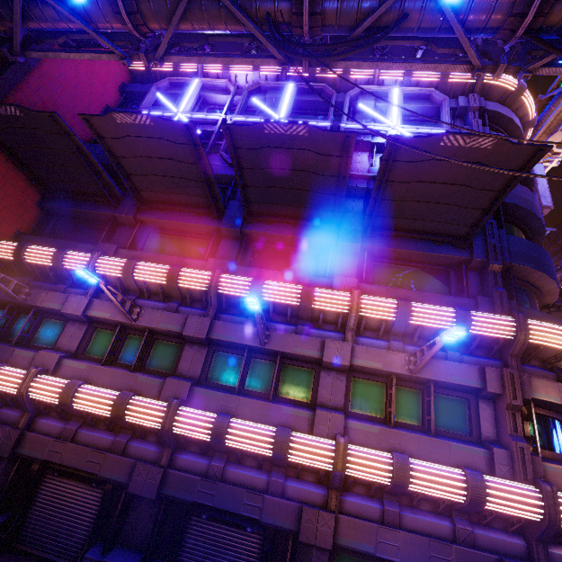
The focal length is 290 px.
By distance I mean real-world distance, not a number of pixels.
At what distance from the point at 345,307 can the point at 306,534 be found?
6410 millimetres

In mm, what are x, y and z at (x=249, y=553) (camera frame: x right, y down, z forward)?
(-880, 7599, 8023)

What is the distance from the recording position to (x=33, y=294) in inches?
455

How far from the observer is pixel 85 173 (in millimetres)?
12325

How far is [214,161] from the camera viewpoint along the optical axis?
14164 millimetres

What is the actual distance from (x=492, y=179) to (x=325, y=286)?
609 cm

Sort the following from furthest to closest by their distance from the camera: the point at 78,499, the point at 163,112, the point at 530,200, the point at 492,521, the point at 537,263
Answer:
the point at 163,112 → the point at 530,200 → the point at 537,263 → the point at 78,499 → the point at 492,521

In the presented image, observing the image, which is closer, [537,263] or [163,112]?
[537,263]

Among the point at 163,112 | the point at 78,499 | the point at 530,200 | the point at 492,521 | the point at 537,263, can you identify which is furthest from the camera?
the point at 163,112

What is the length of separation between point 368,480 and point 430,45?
12.2m

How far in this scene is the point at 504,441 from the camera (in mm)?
8296

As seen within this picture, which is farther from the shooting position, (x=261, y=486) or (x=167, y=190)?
(x=167, y=190)

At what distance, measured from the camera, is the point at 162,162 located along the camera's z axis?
426 inches

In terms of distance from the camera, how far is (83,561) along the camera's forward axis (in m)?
7.74

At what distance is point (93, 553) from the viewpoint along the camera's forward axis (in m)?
7.90

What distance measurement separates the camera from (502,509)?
731 centimetres

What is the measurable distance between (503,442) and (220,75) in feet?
70.7

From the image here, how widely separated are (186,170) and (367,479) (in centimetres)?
1179

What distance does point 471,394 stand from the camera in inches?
367

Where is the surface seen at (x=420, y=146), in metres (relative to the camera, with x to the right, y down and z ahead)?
(3.95, -3.82, 8.16)

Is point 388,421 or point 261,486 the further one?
point 388,421

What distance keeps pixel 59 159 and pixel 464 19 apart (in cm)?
1440

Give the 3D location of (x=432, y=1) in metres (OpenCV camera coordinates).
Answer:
(3.49, -6.42, 6.61)
